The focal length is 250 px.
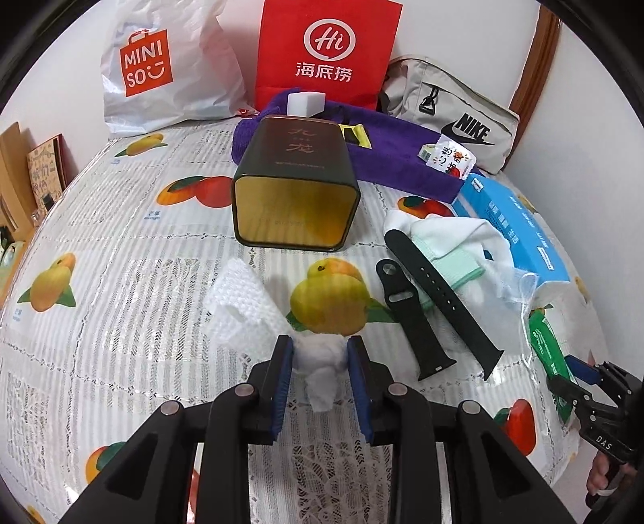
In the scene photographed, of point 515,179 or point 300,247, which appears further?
point 515,179

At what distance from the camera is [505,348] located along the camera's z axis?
16.1cm

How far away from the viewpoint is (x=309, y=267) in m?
0.18

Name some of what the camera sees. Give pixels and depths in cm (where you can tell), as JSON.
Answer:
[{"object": "white cloth", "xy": [463, 238], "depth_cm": 16.4}, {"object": "white shopping bag", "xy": [161, 69]}, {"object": "table", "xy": [121, 242], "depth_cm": 15.8}, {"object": "white foam net", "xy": [242, 302]}, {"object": "dark tin", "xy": [296, 181], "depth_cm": 13.7}, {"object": "purple towel", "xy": [403, 157]}]

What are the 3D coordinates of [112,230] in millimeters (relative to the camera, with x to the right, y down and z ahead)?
(-185, -44, 163)

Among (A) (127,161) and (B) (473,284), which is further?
(A) (127,161)

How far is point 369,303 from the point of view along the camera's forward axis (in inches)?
6.59

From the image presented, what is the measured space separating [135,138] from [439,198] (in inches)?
18.12

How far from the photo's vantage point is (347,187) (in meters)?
0.14

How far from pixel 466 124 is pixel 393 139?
17.9 cm

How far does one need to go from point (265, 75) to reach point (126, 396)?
46.3 cm

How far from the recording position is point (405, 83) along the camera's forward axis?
0.34 metres

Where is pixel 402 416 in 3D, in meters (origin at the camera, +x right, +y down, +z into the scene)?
(0.025, 0.041, 0.063)

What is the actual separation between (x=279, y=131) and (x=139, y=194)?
157 mm

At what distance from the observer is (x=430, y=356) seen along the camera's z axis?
0.15 meters

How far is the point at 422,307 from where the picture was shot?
168 mm

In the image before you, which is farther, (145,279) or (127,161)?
(127,161)

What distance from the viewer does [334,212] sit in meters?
0.16
